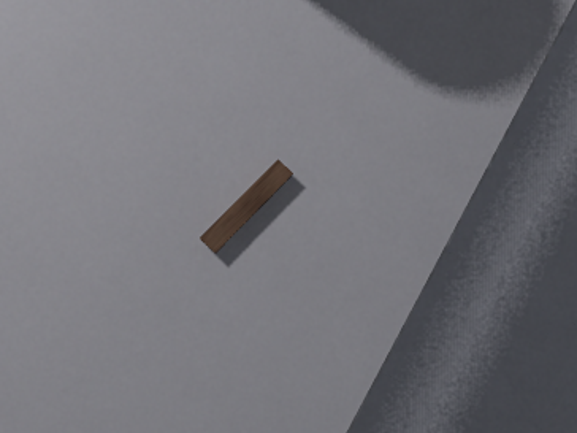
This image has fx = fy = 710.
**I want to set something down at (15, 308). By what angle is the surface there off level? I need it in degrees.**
About 0°.

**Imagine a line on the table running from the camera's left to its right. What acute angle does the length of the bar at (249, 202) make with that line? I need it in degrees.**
About 47°.

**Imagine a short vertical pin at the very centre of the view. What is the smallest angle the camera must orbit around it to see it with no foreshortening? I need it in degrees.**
About 78°.

